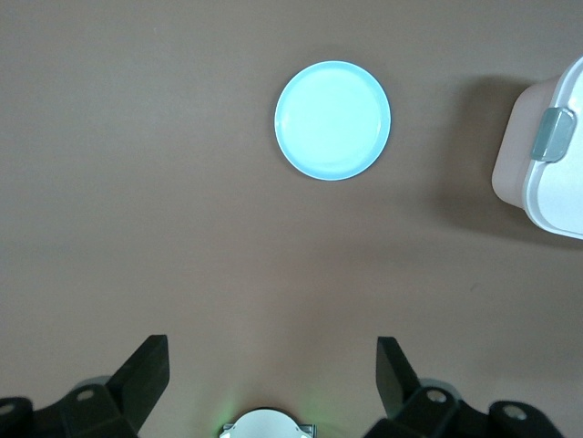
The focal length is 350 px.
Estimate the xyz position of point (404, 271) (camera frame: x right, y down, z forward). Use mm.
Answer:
(201, 88, 641)

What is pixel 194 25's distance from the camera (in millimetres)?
553

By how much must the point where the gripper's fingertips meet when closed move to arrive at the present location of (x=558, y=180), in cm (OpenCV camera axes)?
(34.8, -11.7, 28.2)

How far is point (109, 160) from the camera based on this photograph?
601 mm

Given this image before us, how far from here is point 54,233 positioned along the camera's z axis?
63.0 cm

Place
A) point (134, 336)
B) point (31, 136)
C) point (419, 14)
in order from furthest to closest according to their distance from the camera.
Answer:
point (134, 336)
point (31, 136)
point (419, 14)

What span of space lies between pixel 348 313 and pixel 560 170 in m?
0.40

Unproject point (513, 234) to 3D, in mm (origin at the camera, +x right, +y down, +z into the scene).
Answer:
(389, 22, 623)

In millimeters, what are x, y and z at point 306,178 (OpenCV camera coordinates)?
(21, -76, 605)

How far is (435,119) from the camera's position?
58.2cm

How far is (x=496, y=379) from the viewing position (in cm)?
68.9

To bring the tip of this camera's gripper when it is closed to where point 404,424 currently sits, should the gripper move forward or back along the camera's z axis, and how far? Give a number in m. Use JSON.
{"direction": "back", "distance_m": 0.078}

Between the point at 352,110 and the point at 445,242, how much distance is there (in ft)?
0.93

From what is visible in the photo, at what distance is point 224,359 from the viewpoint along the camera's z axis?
68.4 cm

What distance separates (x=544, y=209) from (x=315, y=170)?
32.7 centimetres

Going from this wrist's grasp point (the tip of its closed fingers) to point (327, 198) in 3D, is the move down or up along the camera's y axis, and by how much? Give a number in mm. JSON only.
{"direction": "up", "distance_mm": 104}

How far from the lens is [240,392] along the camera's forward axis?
70.1 cm

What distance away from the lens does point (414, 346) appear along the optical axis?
2.213 feet

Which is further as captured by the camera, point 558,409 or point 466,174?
point 558,409

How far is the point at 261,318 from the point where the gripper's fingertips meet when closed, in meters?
0.52

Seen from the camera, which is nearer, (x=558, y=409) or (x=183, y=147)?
(x=183, y=147)

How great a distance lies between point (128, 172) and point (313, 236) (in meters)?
0.34

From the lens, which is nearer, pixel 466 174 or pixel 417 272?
pixel 466 174

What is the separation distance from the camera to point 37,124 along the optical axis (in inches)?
23.18

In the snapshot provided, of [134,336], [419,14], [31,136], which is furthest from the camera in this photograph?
[134,336]

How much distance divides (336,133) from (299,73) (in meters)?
0.11

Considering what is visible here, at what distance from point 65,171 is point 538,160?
72.6 cm
